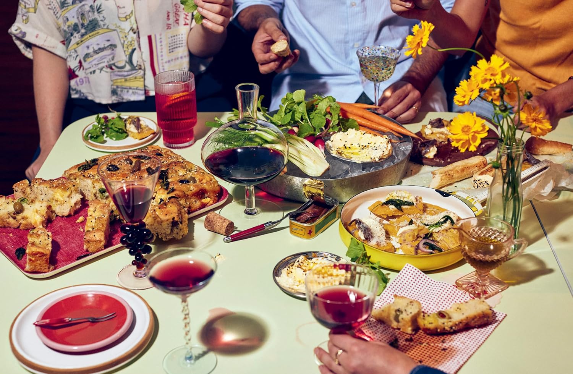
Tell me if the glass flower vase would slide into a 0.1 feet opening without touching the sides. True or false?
False.
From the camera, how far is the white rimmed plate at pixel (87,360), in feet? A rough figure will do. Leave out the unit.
4
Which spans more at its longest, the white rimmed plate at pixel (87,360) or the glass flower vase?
white rimmed plate
